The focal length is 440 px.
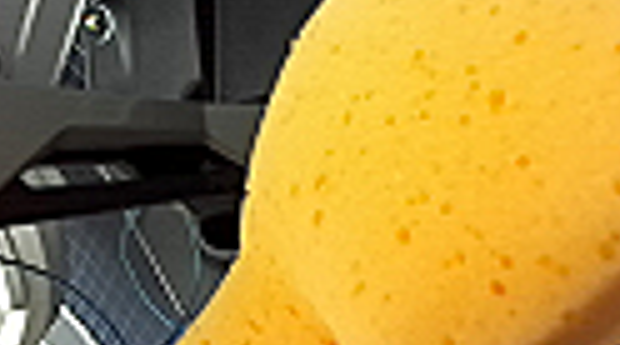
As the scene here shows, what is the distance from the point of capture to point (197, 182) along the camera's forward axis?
1.140ft

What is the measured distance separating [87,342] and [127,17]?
38.93 inches

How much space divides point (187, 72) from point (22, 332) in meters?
0.493

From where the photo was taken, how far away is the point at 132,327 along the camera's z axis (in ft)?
3.556

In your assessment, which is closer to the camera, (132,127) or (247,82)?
(132,127)

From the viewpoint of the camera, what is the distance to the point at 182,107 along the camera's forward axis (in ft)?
1.080

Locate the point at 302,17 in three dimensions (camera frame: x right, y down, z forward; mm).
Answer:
(-8, -186, 534)

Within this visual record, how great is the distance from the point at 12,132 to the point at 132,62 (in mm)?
443

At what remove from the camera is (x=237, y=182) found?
37.7 centimetres

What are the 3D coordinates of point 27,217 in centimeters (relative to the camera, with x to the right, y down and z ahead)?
(-15.0, 2.4, 23.7)

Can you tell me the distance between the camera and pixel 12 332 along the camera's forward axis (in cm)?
69.5

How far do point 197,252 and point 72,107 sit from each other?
33.4 cm

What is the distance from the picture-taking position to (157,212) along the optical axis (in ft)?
1.995

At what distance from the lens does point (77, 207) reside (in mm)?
261

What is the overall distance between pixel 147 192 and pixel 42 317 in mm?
548

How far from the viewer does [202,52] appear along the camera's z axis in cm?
58.6

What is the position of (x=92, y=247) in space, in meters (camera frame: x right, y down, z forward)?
(-0.546, 0.190, 1.112)

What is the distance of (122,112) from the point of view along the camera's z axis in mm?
288

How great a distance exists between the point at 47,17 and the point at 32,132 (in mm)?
1135
